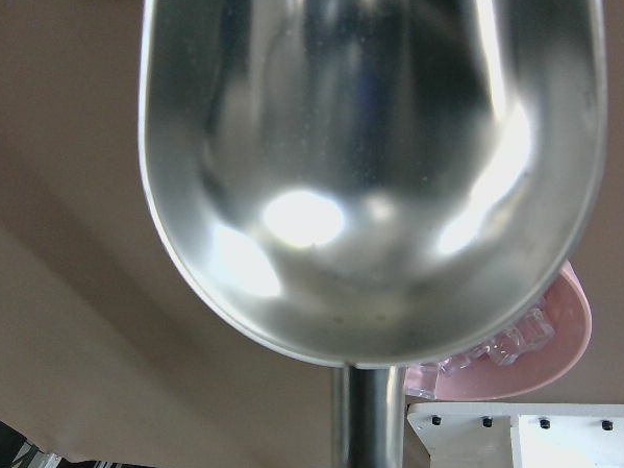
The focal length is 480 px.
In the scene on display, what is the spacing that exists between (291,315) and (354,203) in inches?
1.46

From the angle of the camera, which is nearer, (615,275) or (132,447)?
(615,275)

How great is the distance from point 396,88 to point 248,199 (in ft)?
0.171

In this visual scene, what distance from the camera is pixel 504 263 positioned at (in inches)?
4.82

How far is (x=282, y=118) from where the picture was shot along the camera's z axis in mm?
139

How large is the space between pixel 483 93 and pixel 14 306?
713 millimetres

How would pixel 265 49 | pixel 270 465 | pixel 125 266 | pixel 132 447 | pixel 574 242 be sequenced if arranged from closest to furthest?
pixel 574 242 < pixel 265 49 < pixel 125 266 < pixel 270 465 < pixel 132 447

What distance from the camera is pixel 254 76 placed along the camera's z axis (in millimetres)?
138

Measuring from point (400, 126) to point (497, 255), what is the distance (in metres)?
0.044

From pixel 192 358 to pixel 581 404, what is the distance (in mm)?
457

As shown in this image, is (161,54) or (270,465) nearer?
(161,54)

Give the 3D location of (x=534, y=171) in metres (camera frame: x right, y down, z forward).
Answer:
(0.059, -0.017, 0.127)

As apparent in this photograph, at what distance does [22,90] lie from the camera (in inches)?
15.31

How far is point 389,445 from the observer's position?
0.103m

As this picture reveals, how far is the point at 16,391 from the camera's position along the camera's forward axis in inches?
35.57

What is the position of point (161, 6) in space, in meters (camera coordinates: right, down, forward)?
(-0.040, -0.060, 0.129)

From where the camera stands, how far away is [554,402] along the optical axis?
0.501 meters

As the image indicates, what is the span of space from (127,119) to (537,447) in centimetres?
50.8

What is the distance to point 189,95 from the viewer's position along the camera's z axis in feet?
0.445

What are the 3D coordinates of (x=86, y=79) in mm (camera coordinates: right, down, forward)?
(-170, -116, 366)

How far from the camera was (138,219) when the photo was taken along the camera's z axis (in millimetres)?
464

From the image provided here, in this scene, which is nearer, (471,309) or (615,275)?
(471,309)

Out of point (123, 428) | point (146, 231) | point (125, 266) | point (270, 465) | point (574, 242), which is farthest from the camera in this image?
point (123, 428)
